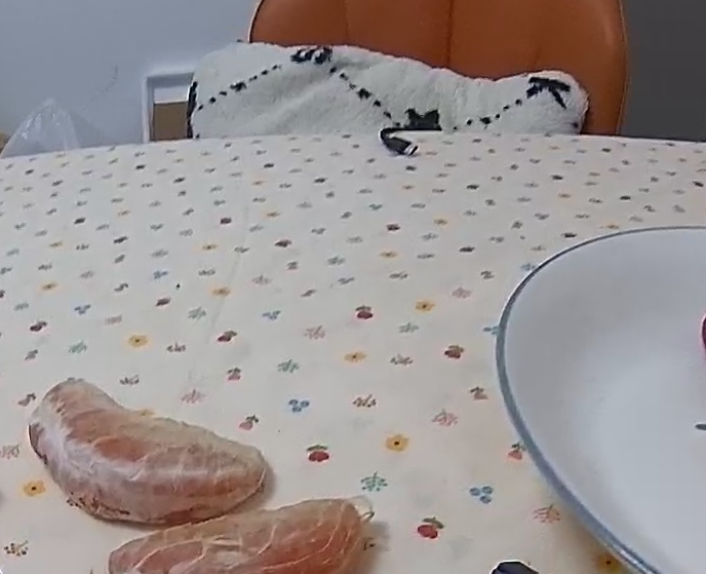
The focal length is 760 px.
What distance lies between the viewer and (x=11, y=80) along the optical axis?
171.5 cm

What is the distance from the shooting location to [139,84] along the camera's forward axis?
1719 millimetres

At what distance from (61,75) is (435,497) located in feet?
5.738

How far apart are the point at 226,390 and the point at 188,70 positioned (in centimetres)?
154.8

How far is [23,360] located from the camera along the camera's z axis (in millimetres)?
291

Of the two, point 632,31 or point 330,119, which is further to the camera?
point 632,31

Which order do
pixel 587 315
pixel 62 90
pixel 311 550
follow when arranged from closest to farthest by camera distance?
1. pixel 311 550
2. pixel 587 315
3. pixel 62 90

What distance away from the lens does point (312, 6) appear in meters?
0.927

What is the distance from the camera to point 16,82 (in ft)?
5.634

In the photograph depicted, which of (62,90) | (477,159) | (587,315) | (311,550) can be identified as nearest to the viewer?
(311,550)

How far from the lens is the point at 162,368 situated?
0.929 feet

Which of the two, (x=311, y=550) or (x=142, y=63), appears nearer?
(x=311, y=550)

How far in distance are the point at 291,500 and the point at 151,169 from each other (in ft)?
1.051

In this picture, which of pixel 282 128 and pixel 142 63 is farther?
pixel 142 63

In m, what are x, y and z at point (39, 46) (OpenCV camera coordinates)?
(-0.728, -0.597, 1.676)

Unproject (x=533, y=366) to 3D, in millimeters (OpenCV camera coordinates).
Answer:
(54, 22, 225)

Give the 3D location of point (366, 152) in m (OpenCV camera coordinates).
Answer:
(0.010, -0.087, 0.494)

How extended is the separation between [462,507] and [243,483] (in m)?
0.064

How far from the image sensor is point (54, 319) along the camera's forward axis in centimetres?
31.9

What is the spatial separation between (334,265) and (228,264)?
5.0 centimetres

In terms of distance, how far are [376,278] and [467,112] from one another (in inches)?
21.00

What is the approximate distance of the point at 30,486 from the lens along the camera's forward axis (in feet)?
0.741

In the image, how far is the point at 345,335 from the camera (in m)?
0.299
